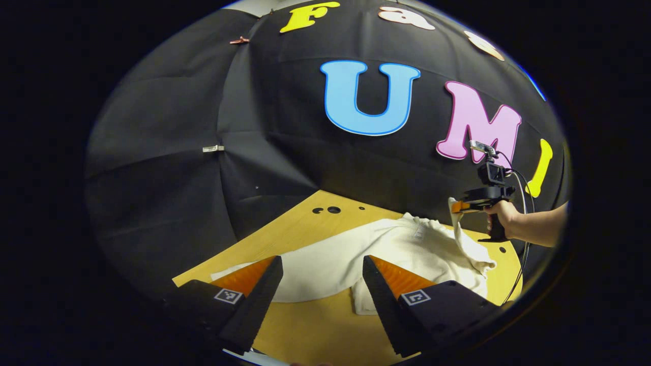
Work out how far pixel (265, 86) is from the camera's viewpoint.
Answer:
22.5 inches
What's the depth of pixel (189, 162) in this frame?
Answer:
19.5 inches
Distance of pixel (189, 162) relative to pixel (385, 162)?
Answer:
30.6 inches
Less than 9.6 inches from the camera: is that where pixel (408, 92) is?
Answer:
No
